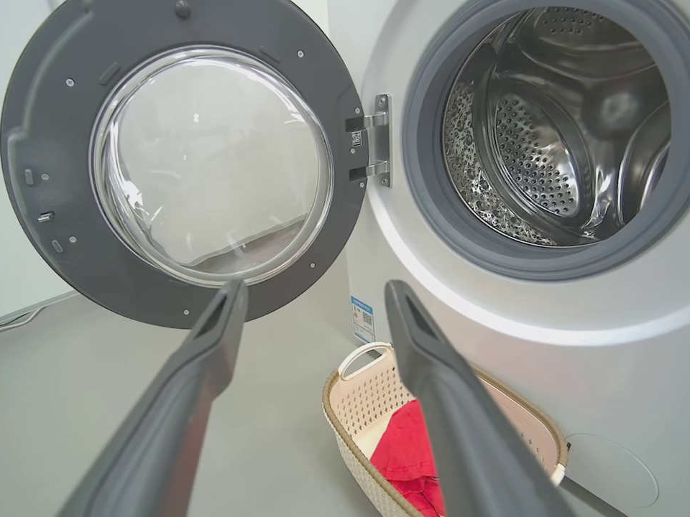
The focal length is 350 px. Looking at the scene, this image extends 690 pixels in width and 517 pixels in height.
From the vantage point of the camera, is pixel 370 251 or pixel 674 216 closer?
pixel 674 216

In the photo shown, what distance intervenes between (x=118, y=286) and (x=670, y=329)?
1.962 ft

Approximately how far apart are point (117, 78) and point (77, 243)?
18.4 centimetres

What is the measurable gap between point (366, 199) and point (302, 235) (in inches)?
6.26

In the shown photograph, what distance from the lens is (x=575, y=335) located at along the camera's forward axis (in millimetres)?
446

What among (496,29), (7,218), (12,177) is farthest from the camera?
(7,218)

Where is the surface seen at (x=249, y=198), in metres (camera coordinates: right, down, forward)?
(-0.126, -0.078, 0.451)

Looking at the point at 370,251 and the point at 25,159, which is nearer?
the point at 25,159

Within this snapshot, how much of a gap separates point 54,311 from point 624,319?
1.453 meters

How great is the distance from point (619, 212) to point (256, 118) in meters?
0.416

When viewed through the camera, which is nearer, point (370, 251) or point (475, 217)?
point (475, 217)

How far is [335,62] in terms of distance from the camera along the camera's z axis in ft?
1.557

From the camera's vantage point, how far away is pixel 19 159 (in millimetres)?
323

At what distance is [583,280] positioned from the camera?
42.9 cm

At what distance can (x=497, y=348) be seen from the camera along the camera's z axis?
0.527 m

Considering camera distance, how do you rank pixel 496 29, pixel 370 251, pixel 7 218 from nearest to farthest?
1. pixel 496 29
2. pixel 370 251
3. pixel 7 218

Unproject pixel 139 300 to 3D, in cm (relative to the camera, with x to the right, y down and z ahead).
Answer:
(-26.7, 5.3, 42.6)

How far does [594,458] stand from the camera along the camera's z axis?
0.482m

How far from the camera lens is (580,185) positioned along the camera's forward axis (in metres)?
0.451

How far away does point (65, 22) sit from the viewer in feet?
1.029

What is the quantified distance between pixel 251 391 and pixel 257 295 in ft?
1.071

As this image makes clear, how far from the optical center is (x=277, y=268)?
504mm

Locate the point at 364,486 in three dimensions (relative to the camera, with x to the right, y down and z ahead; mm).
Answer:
(26, 319, 479)
